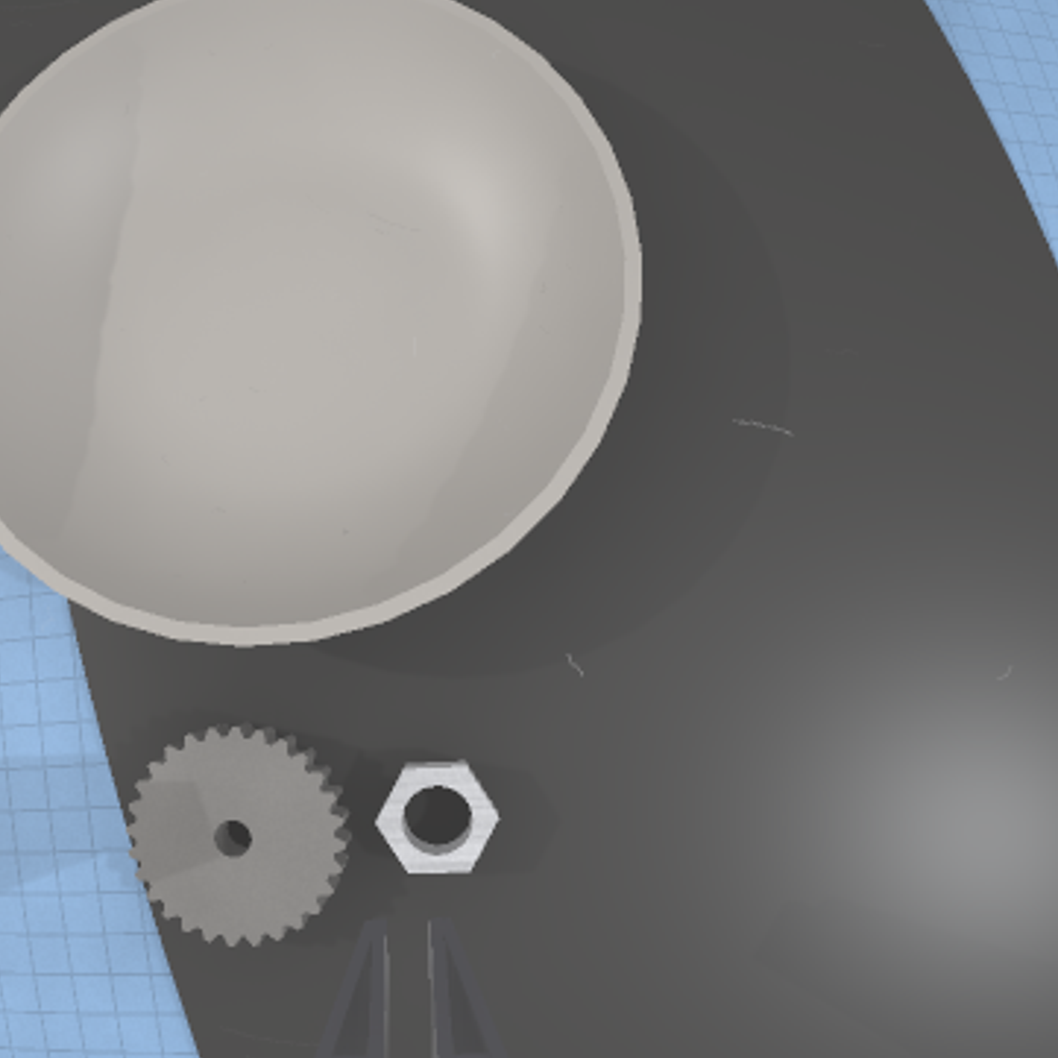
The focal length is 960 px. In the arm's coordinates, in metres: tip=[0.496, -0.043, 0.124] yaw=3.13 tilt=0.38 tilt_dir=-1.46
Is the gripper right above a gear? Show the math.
Gear: pixel (221, 866)
Where the gripper would land: (421, 866)
Offset right in the picture ≈ -0.037 m
Offset up in the picture ≈ 0.003 m
Picture right, in the arm's axes = (cos(yaw), sin(yaw)) = (cos(3.13), sin(3.13)) = (-1.000, 0.012)
Picture up, in the arm's axes = (-sin(yaw), cos(yaw)) = (-0.012, -1.000)
Move = offset right × picture right + offset up × picture up = -0.037 × (-1.000, 0.012) + 0.003 × (-0.012, -1.000) = (0.037, -0.003) m
Goal = tip + move = (0.496, -0.043) + (0.037, -0.003) = (0.533, -0.046) m
Length of the move = √(0.037² + (-0.003)²) = 0.037 m
Lined up (within 0.02 m)? 0.037 ≥ 0.02, so no
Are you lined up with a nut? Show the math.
Nut: pixel (423, 851)
Where the gripper would land: (421, 866)
Offset right in the picture ≈ 0.000 m
Offset up in the picture ≈ 0.005 m
Picture right, in the arm's axes = (cos(yaw), sin(yaw)) = (cos(3.13), sin(3.13)) = (-1.000, 0.012)
Picture up, in the arm's axes = (-sin(yaw), cos(yaw)) = (-0.012, -1.000)
Move = offset right × picture right + offset up × picture up = 0.000 × (-1.000, 0.012) + 0.005 × (-0.012, -1.000) = (0.000, -0.005) m
Goal = tip + move = (0.496, -0.043) + (0.000, -0.005) = (0.496, -0.048) m
Length of the move = √(0.000² + (-0.005)²) = 0.005 m
Lined up (within 0.02 m)? 0.005 < 0.02, so yes
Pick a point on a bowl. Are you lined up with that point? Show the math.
Bowl: pixel (279, 309)
Where the gripper would land: (421, 866)
Offset right in the picture ≈ -0.026 m
Offset up in the picture ≈ 0.109 m
Picture right, in the arm's axes = (cos(yaw), sin(yaw)) = (cos(3.13), sin(3.13)) = (-1.000, 0.012)
Picture up, in the arm's axes = (-sin(yaw), cos(yaw)) = (-0.012, -1.000)
Move = offset right × picture right + offset up × picture up = -0.026 × (-1.000, 0.012) + 0.109 × (-0.012, -1.000) = (0.025, -0.109) m
Goal = tip + move = (0.496, -0.043) + (0.025, -0.109) = (0.521, -0.152) m
Length of the move = √(0.025² + (-0.109)²) = 0.112 m
Lined up (within 0.02 m)? 0.112 ≥ 0.02, so no
